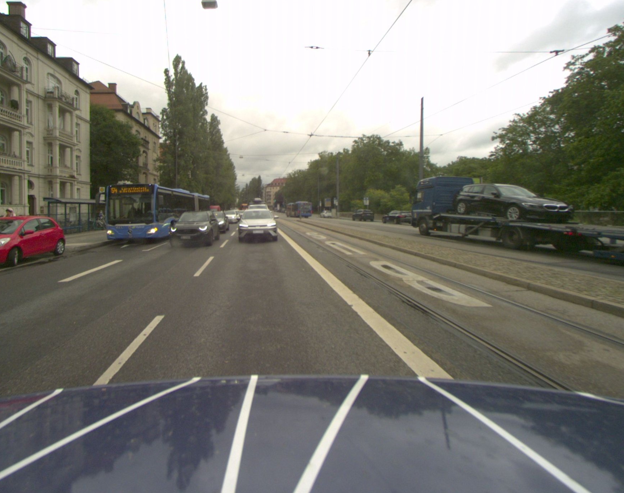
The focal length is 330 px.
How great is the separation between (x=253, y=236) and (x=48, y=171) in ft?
88.2

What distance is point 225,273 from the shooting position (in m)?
8.26

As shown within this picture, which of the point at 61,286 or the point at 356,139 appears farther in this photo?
the point at 356,139

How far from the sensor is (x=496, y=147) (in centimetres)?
6123

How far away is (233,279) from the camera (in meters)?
7.62

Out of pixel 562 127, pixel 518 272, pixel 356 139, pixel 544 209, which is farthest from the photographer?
pixel 356 139

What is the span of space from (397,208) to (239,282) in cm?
4171

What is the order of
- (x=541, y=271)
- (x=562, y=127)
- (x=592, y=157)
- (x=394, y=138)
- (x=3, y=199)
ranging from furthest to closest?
(x=394, y=138) > (x=562, y=127) > (x=592, y=157) > (x=3, y=199) > (x=541, y=271)

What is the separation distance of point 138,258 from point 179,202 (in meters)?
11.4

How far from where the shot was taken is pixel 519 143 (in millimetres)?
52191

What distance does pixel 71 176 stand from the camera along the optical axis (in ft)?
96.2

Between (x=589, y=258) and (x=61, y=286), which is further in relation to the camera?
(x=589, y=258)

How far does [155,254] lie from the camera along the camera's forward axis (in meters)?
11.9

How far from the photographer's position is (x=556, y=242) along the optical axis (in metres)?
11.7

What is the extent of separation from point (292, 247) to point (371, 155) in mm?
64505

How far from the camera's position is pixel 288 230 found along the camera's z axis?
74.9 feet

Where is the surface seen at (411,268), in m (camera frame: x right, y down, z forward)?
(2.51, 0.53, 9.41)

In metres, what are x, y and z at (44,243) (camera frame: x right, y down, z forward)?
(-9.22, -0.05, 9.81)

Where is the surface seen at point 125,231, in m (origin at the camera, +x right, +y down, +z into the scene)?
(-8.75, -0.65, 13.92)

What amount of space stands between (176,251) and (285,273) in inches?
255

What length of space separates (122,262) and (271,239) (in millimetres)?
7785

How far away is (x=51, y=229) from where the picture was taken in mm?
10441

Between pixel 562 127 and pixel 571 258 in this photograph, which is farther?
pixel 562 127
